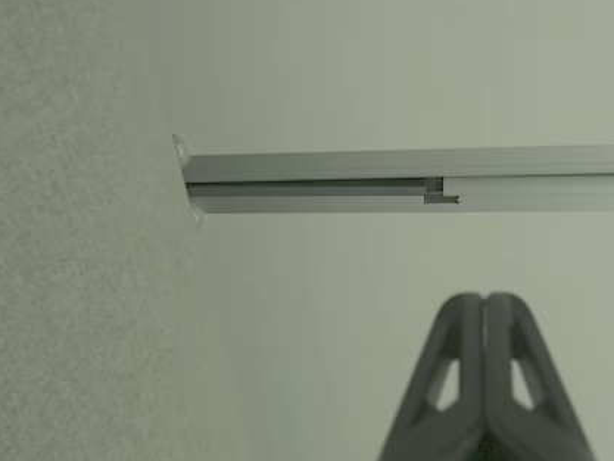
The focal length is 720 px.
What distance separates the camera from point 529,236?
626 millimetres

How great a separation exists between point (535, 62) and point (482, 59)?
0.133 feet

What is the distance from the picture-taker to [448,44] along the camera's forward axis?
541 mm

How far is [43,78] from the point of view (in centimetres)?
29.6

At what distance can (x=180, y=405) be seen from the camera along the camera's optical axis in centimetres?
38.4

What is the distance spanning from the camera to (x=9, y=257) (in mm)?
267

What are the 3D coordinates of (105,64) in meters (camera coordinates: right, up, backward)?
(-0.082, 0.070, -0.340)

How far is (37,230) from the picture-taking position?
283 mm

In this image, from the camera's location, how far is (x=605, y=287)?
0.611 metres

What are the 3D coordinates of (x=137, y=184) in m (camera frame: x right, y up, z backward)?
(-0.074, 0.020, -0.361)

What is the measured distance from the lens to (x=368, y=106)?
60.4 centimetres

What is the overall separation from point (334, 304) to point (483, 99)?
0.826 ft

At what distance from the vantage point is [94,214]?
0.322m

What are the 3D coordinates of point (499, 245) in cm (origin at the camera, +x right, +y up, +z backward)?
(17.3, -1.3, -63.8)

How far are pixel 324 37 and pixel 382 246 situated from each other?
198mm
